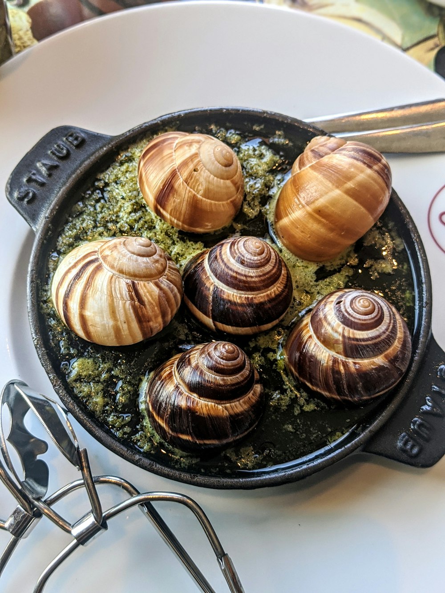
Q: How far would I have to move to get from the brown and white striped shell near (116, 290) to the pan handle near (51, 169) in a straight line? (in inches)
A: 2.6 in
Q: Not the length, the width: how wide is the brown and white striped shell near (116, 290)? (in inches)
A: 1.6 in
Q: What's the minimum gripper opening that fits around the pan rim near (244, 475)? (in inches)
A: 5.1 in
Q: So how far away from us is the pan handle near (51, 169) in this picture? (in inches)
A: 8.3 in
